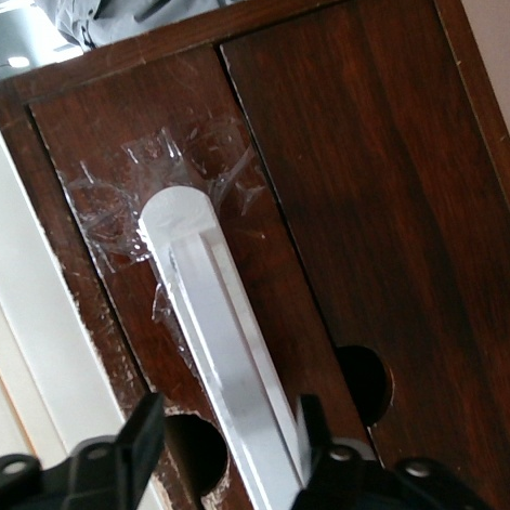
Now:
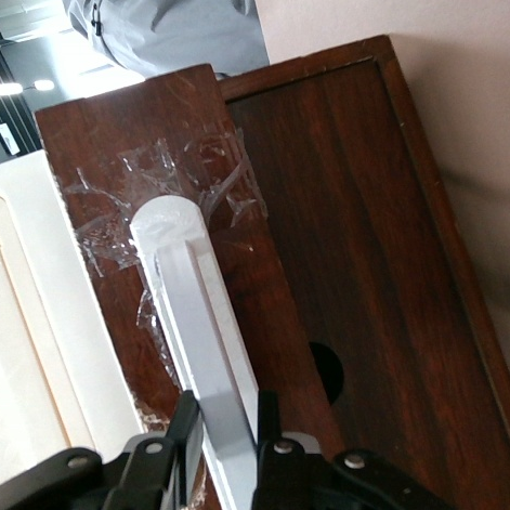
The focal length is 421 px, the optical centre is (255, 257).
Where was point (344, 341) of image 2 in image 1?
[393, 342]
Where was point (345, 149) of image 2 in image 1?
[389, 97]
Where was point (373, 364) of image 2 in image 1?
[427, 368]
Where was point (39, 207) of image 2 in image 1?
out of view
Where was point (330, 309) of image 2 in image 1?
[375, 302]
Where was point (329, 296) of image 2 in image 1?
[373, 286]
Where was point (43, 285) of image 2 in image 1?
[3, 289]
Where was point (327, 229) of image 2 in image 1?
[368, 201]
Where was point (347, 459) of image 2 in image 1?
on the gripper
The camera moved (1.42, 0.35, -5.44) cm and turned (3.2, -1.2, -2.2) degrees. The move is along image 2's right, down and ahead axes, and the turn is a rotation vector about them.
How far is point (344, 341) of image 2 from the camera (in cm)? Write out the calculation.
Same point in image 1: (393, 342)
Lens distortion: small
With the camera's turn undone = (393, 342) rotated by (-3.2, 1.2, 2.2) degrees = (401, 373)
Disparity in x = 401 - 344 = 57 px
Pixels from centre = 401 - 255 = 146 px
Depth = (focal length · move right - pixels from centre · move ahead) / disparity = (421 · 1.42 - 146 · (-5.44)) / 57 = (597.82 - (-794.24)) / 57 = 1392.06 / 57 = 24.4 cm
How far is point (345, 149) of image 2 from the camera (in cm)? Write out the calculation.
Same point in image 1: (389, 97)
Lens distortion: small
With the camera's turn undone = (389, 97) rotated by (-3.2, 1.2, 2.2) degrees = (402, 128)
Disparity in x = 402 - 345 = 57 px
Pixels from centre = 402 - 255 = 147 px
Depth = (focal length · move right - pixels from centre · move ahead) / disparity = (421 · 1.42 - 147 · (-5.44)) / 57 = (597.82 - (-799.68)) / 57 = 1397.5 / 57 = 24.5 cm
